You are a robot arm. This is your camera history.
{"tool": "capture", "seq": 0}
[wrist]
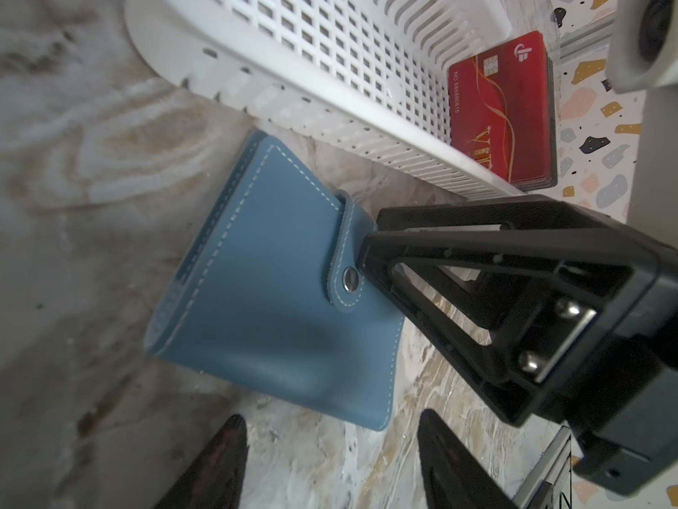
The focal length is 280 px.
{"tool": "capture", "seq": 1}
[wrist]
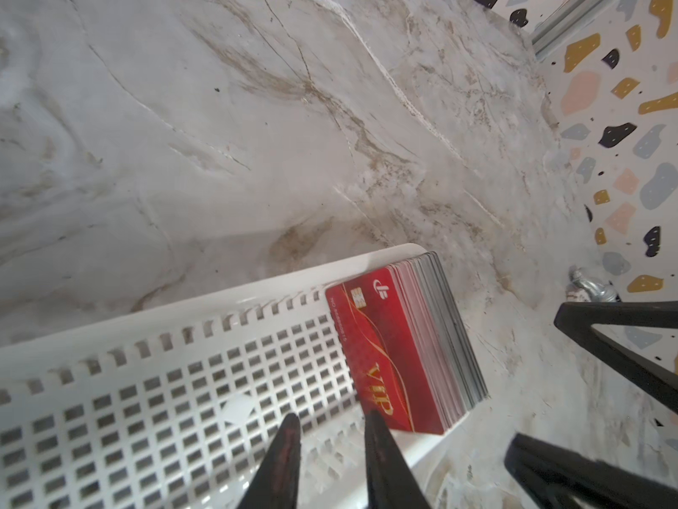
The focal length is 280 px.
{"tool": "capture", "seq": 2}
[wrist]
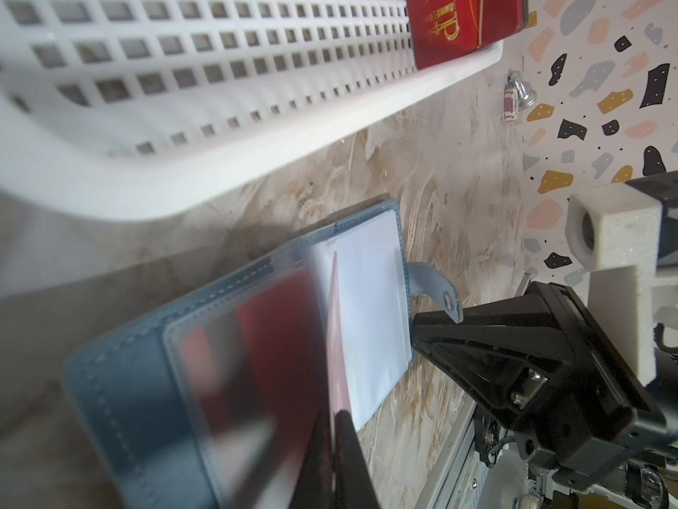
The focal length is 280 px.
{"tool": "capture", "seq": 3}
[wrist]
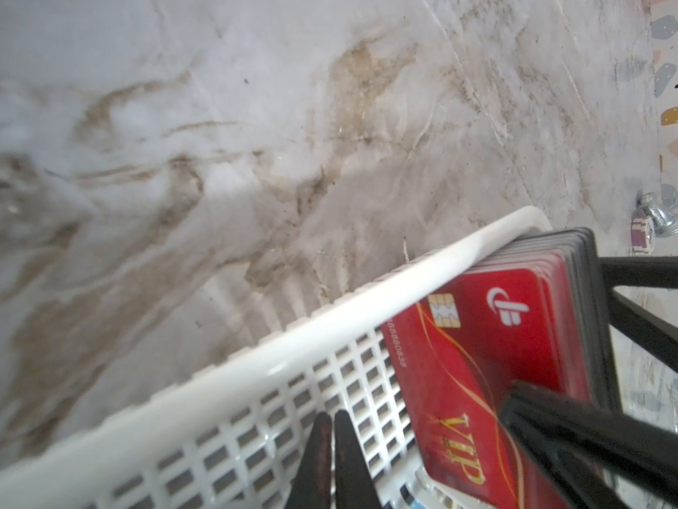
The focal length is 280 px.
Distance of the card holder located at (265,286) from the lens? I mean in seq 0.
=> 9.0 cm.
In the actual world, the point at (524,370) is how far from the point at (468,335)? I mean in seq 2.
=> 3.6 cm.
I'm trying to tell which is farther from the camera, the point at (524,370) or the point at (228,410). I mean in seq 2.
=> The point at (524,370).
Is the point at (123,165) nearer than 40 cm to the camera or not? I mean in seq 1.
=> Yes.
